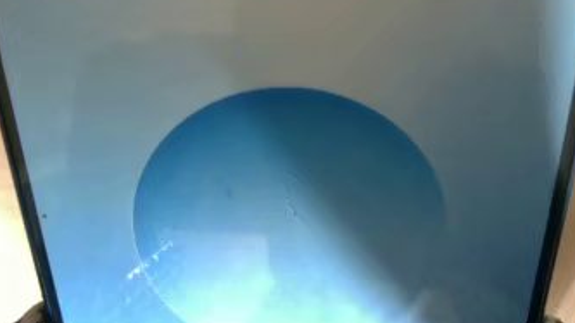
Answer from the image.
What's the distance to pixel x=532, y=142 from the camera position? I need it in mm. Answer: Approximately 70 mm.
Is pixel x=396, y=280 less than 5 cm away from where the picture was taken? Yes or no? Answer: no
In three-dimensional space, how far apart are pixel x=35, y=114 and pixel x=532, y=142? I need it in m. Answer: I get 0.064 m.
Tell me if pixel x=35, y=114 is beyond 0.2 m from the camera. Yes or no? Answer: no
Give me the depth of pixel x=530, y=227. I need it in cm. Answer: That's 7.5 cm.
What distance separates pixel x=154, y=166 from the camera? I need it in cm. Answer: 7.4 cm, roughly.
